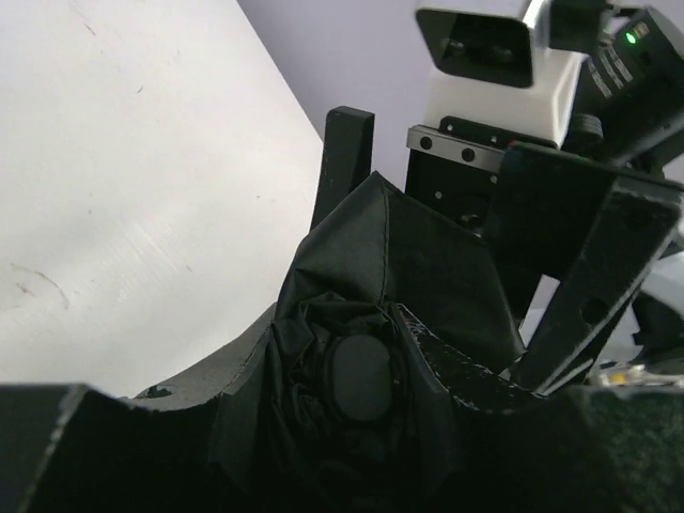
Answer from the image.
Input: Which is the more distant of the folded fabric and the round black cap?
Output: The folded fabric.
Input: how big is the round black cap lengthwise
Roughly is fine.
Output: 22 mm.
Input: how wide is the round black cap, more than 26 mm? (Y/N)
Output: N.
